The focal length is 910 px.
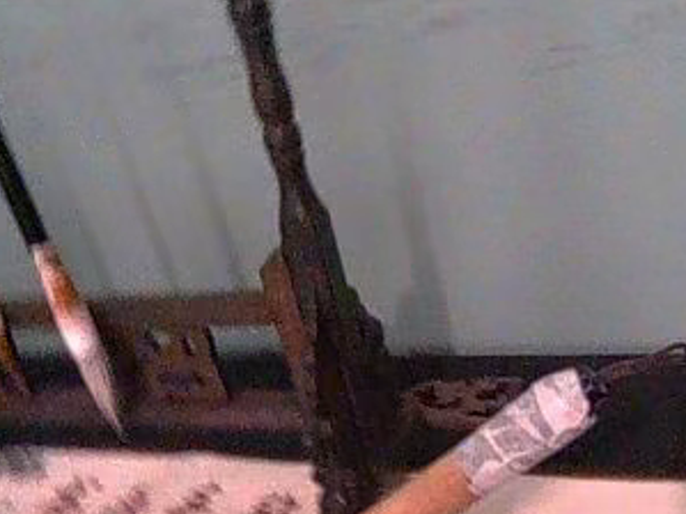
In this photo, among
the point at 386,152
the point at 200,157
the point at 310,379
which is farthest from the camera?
the point at 200,157

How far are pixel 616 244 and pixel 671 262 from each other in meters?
0.026

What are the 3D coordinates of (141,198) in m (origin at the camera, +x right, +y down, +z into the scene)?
(-0.105, -0.030, 0.493)

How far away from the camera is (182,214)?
19.20 inches

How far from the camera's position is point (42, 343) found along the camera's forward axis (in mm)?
435

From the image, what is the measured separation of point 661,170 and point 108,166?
11.02 inches

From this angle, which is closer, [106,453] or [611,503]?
[611,503]

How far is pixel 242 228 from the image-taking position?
47.8 centimetres

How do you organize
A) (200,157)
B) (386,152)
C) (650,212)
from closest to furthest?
(650,212) < (386,152) < (200,157)

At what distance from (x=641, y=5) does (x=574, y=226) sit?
103mm

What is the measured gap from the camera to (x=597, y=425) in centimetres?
38.4

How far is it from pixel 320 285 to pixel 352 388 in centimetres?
4.5

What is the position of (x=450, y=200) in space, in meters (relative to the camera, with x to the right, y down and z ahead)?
(0.051, -0.026, 0.425)

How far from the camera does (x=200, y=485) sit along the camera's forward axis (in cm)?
40.8

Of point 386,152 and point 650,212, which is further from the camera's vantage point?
point 386,152

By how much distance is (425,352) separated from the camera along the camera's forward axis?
1.559ft

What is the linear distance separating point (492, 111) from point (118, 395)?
7.75 inches

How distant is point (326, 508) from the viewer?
31.6 cm

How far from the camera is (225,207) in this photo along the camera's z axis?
0.475 metres

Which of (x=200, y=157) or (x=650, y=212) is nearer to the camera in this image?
(x=650, y=212)

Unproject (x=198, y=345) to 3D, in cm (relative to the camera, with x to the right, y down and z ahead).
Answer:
(-5.4, 3.4, 35.0)

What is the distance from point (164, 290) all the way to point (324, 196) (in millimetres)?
124

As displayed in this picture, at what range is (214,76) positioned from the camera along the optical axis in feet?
1.438
